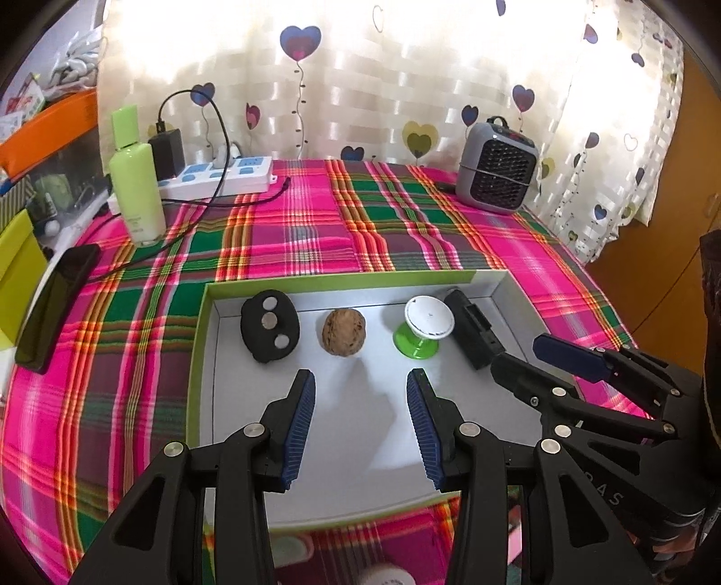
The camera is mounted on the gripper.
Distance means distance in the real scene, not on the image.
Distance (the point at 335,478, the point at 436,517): 63 mm
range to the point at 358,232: 274 mm
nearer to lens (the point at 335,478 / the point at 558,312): the point at 335,478
